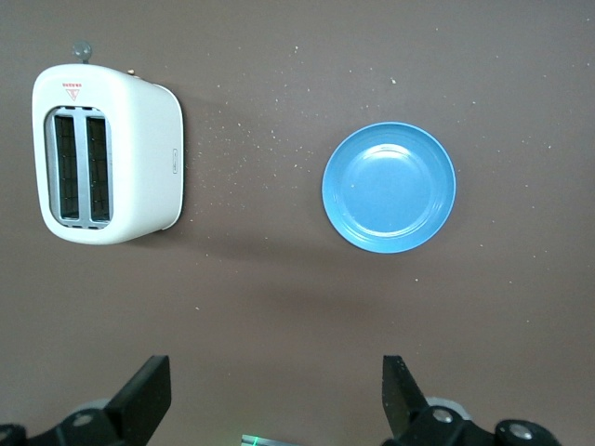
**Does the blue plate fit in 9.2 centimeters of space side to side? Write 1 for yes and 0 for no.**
0

